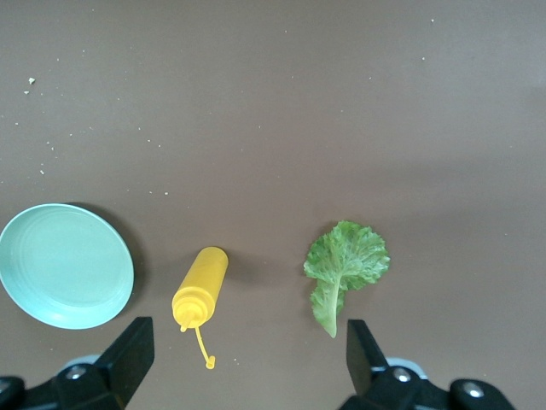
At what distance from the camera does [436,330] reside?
20.78 inches

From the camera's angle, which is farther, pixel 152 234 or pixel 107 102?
pixel 152 234

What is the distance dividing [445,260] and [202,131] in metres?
0.406

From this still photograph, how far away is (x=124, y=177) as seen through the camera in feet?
1.537

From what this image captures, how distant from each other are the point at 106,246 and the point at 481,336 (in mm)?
607

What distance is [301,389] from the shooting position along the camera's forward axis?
557 millimetres

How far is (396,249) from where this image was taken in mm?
494

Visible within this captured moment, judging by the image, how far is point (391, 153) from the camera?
0.459m

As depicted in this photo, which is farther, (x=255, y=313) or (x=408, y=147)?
(x=255, y=313)

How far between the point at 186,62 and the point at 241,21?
88mm

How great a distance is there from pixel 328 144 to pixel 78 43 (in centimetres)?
35.4

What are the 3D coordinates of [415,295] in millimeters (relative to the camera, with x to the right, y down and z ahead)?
(218, 139, 513)

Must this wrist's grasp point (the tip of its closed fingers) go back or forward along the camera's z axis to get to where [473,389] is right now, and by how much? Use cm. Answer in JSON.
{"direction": "back", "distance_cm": 7.0}

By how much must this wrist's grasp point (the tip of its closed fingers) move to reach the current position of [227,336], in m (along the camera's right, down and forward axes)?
(-0.067, 0.151, 0.368)

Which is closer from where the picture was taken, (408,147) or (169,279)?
(408,147)

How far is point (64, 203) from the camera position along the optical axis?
454mm

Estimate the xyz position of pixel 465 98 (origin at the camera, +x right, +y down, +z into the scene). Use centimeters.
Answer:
(25.6, -14.5, 44.1)

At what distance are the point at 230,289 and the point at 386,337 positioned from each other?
26.4 cm

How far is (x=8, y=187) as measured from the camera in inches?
18.62

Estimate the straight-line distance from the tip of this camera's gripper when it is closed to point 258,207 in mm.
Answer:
321

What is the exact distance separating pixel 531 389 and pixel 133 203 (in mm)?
717

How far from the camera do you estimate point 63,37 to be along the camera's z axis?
0.424 metres

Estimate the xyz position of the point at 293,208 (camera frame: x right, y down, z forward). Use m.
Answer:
(0.026, 0.003, 0.480)

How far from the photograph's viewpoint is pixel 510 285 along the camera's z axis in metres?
0.508

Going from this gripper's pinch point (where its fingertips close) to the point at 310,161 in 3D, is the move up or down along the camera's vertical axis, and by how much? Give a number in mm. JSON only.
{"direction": "up", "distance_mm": 122}
